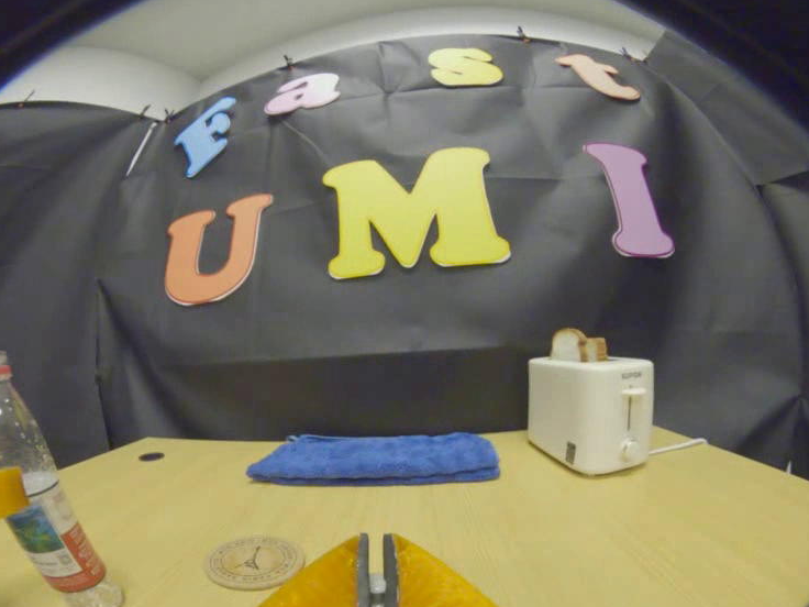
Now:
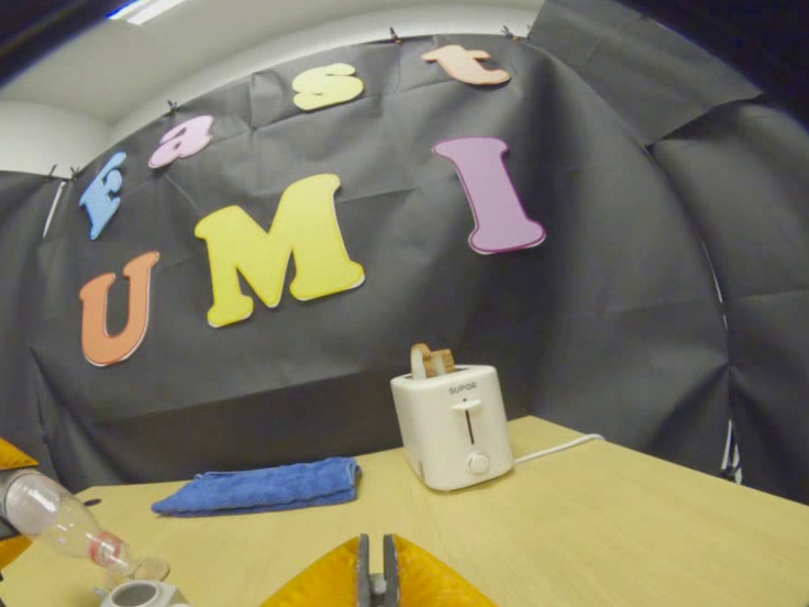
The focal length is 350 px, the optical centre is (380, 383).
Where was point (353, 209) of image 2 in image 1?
[500, 187]
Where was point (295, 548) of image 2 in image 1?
[460, 524]
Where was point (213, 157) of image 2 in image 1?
[343, 112]
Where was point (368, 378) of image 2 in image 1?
[503, 356]
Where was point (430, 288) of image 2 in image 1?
[572, 277]
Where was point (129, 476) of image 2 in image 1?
[192, 429]
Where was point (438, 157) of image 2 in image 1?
[585, 156]
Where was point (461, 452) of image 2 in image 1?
[618, 437]
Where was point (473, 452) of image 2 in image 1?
[627, 439]
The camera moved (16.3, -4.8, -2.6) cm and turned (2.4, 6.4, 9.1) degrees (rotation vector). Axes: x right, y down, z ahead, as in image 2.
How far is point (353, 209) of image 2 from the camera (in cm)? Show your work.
Match in image 1: (500, 187)
Lens distortion: too large to triangulate
Depth by eye ~ 63.6 cm
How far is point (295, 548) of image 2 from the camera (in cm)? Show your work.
Match in image 1: (460, 524)
Lens distortion: too large to triangulate
Depth by eye ~ 34.0 cm
